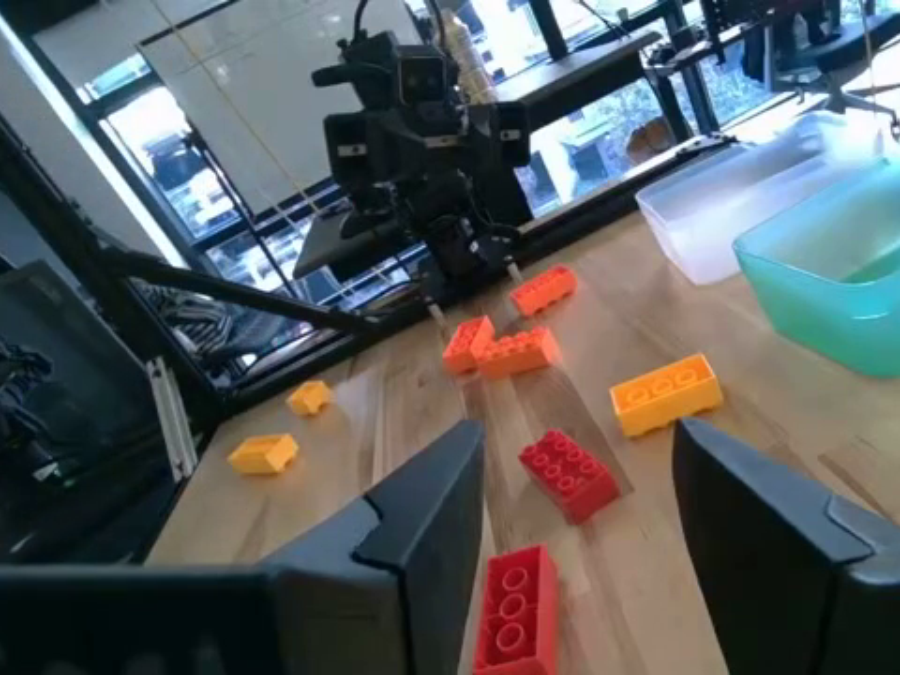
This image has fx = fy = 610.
The teal bin seen at (895, 297): which way does the red block seen at (569, 475) have to move to get there, right or left? right
In the camera frame, which vertical direction should the end effector take to avoid the red block seen at (569, 475): down or up? up
Suppose the gripper extends 20 inches forward. Do the fingertips end up beyond the point level with the red block seen at (569, 475)? Yep
Say whether the red block seen at (569, 475) appears up or down from the teal bin seen at (895, 297) in the image. down
